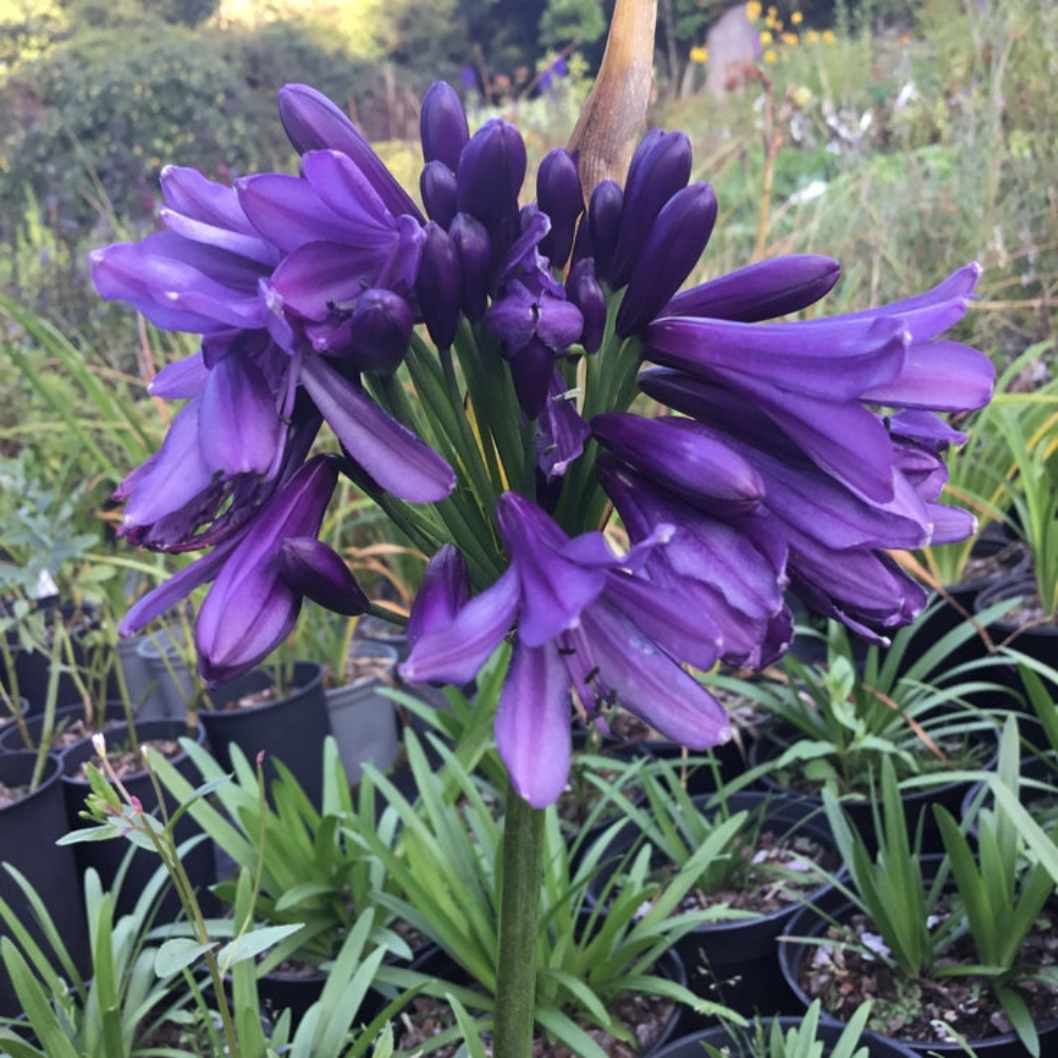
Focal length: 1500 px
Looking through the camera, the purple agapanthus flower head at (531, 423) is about 278 millimeters away.
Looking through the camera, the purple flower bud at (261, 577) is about 264 millimeters away.
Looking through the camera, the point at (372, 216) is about 260 millimeters away.
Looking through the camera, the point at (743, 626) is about 249 millimeters away.
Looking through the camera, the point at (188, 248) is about 263 millimeters away.
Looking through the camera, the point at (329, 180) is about 253 millimeters away.
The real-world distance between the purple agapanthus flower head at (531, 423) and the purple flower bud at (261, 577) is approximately 57 millimeters.
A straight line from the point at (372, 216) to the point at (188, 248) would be 33 millimeters long.
